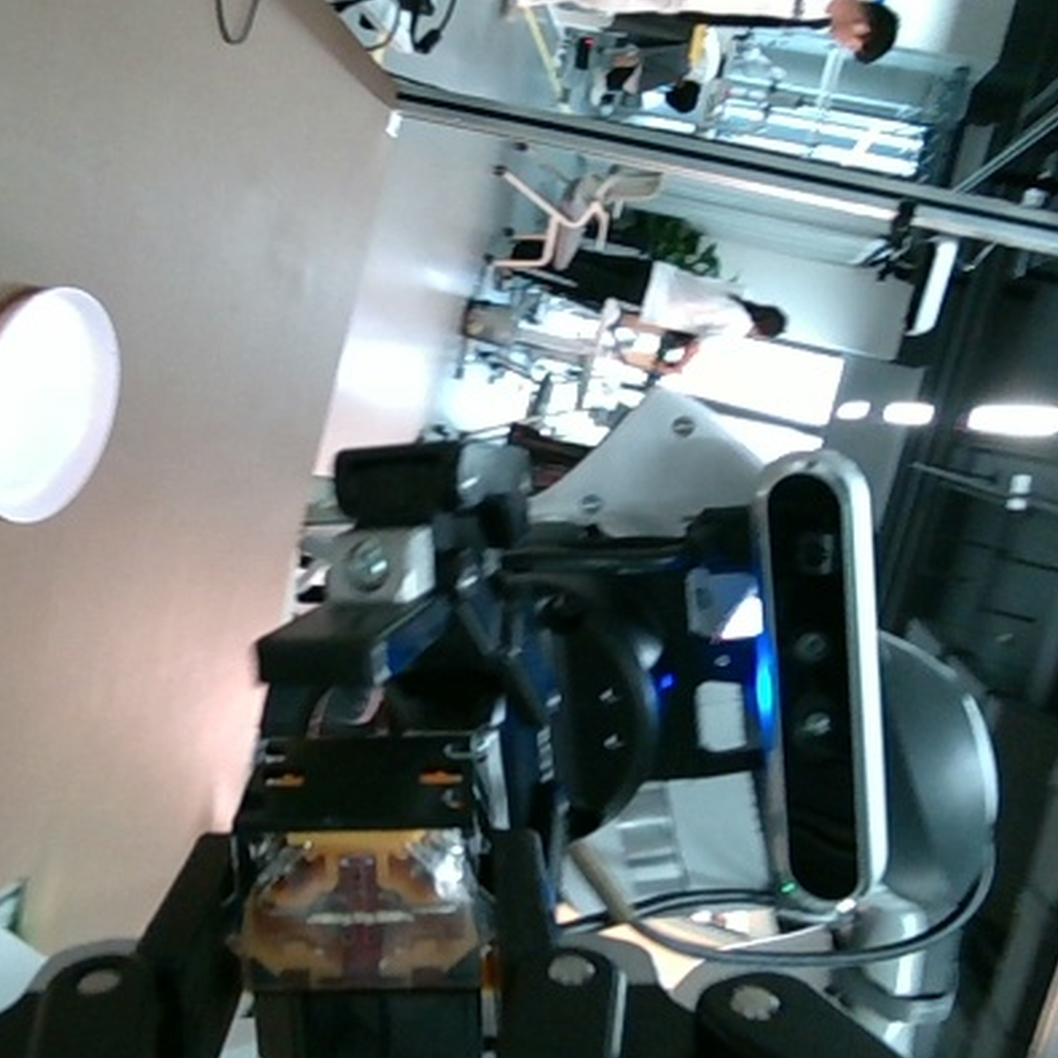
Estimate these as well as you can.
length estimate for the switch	3.0 cm
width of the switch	1.9 cm
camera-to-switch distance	13.5 cm
